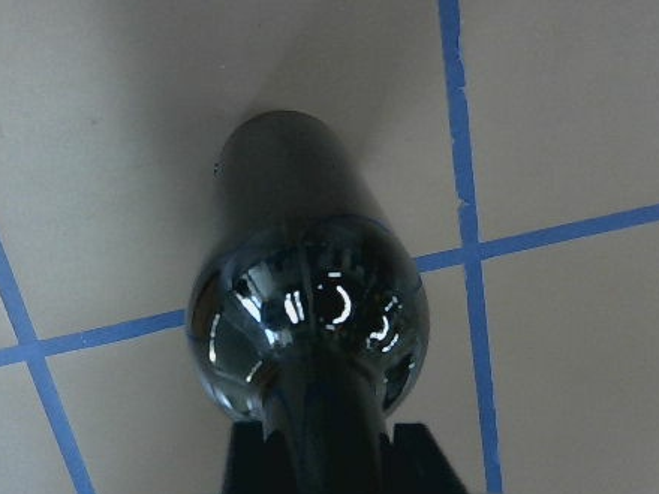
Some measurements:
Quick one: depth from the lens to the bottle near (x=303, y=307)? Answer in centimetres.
18.4 centimetres
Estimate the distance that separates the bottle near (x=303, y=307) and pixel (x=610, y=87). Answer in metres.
0.245 metres
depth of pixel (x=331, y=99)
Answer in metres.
0.335 metres
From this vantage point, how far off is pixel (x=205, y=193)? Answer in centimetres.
34.3 centimetres
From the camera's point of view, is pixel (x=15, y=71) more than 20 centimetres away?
yes
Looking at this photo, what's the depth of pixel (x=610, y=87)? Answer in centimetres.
35.5 centimetres
